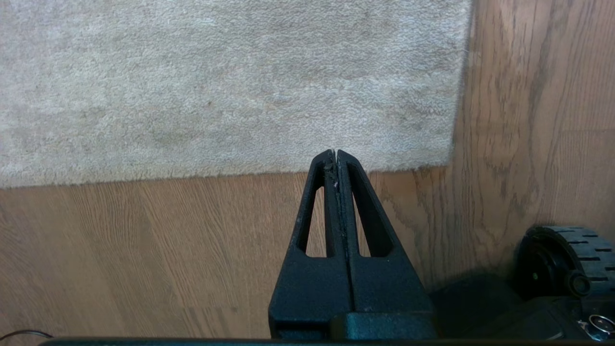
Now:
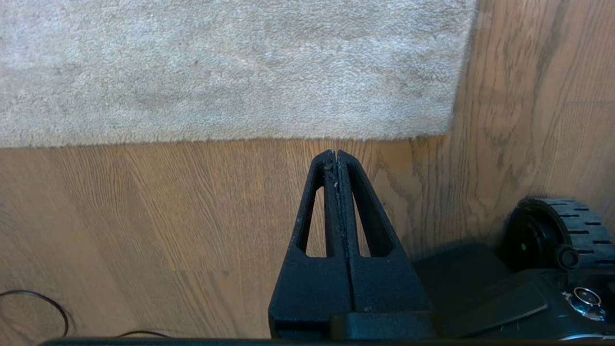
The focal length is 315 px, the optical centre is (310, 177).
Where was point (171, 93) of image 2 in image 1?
[185, 132]
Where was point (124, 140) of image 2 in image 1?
[140, 177]
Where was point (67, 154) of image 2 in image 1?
[86, 191]
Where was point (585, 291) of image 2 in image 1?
[601, 319]
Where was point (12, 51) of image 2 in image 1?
[45, 98]
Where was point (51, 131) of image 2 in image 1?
[73, 170]
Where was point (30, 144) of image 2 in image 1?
[52, 182]
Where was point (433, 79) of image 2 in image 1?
[431, 112]
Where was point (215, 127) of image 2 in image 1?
[225, 163]
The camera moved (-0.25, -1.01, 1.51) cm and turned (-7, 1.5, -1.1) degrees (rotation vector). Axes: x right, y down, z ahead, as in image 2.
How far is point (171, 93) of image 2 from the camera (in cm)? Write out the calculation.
Same point in image 1: (185, 132)
Lens distortion: small
With the camera's turn undone = (185, 132) rotated by (7, -1.5, 1.1) degrees = (173, 89)
Shift in y = 89 - 93 = -4 px, too small to triangulate
Estimated depth ~ 42.4 cm
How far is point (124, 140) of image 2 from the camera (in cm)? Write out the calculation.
Same point in image 1: (140, 177)
Lens distortion: small
With the camera's turn undone = (140, 177) rotated by (7, -1.5, 1.1) degrees = (128, 135)
Shift in y = 135 - 140 = -5 px, too small to triangulate
Estimated depth ~ 46.4 cm
